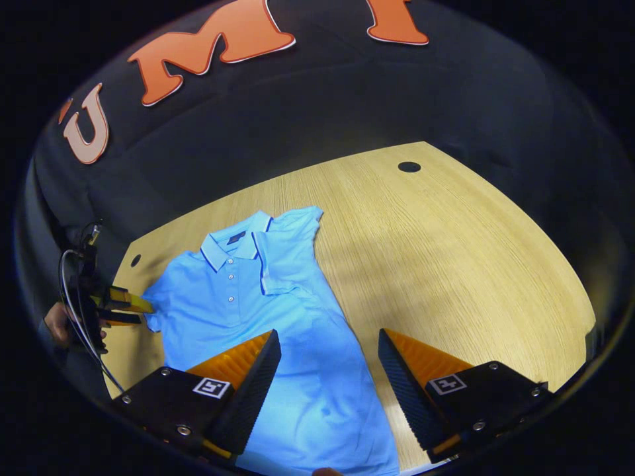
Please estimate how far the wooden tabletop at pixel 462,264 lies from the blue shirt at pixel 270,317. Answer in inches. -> 10.3
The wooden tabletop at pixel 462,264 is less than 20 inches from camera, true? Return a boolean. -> True
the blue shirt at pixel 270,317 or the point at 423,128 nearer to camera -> blue shirt at pixel 270,317
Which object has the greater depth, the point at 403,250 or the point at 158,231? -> point at 158,231
